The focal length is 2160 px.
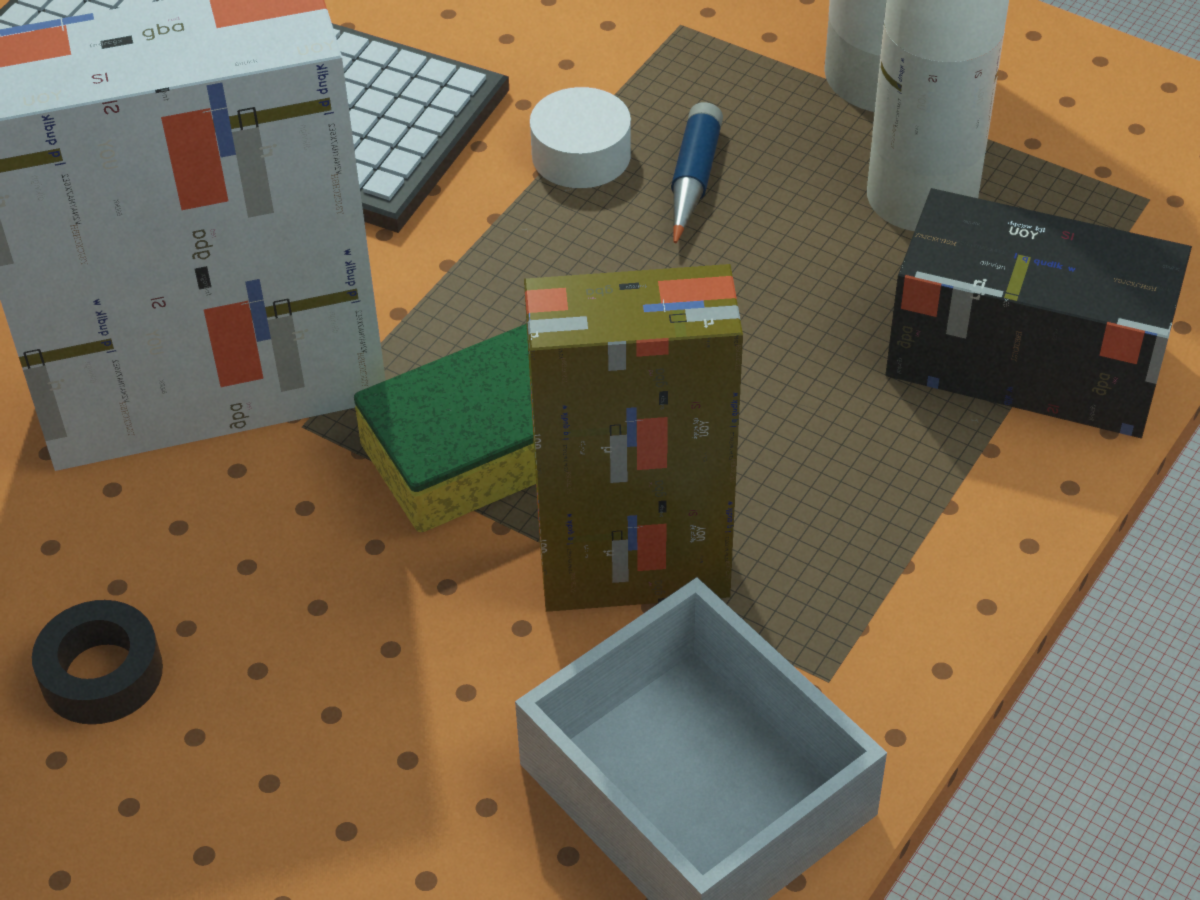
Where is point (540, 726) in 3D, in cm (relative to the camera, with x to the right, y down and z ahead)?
(-2.5, 11.4, 89.4)

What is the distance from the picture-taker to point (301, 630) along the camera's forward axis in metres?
0.987

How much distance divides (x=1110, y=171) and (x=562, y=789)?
0.498 metres

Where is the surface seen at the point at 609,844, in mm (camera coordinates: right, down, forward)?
(4, 164, 898)

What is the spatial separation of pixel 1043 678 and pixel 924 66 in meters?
1.142

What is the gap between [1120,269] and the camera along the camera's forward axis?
40.51 inches

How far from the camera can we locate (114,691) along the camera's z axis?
94.4cm

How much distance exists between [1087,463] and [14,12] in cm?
67.0

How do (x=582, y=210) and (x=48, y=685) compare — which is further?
(x=582, y=210)

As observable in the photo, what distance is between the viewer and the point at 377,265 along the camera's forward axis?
114.2cm

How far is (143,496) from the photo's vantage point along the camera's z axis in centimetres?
104.1

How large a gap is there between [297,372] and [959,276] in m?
0.321

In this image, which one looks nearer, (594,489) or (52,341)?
(594,489)

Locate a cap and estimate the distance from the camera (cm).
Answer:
[580, 137], 116.8 cm

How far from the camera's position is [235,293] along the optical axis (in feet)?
3.271

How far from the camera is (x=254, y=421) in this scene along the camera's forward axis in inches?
41.85

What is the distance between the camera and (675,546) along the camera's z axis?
3.156 ft

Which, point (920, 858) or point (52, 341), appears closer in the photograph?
point (52, 341)
